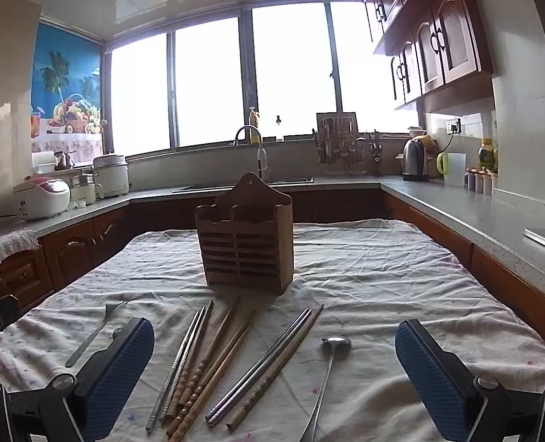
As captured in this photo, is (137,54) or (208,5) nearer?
(208,5)

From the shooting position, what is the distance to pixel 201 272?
1.849ft

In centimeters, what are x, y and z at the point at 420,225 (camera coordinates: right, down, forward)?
(47.8, 1.1, 86.8)

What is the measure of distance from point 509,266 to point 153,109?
2.593m

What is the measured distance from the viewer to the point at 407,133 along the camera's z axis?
1.970 meters

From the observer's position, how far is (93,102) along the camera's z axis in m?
2.095

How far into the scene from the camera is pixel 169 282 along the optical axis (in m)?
0.522

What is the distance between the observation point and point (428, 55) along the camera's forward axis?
3.795 feet

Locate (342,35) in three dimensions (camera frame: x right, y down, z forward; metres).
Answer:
(0.549, -1.478, 1.957)

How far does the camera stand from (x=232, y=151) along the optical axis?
6.826 feet

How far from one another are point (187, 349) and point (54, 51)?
244.6cm

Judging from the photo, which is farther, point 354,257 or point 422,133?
point 422,133

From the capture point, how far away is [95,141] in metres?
2.186

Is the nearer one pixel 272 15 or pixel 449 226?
pixel 449 226

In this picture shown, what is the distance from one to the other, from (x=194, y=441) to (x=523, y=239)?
622 mm

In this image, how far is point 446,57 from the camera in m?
0.955

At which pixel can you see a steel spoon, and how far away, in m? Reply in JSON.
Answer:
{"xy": [322, 390], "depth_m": 0.241}

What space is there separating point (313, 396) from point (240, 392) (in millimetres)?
69
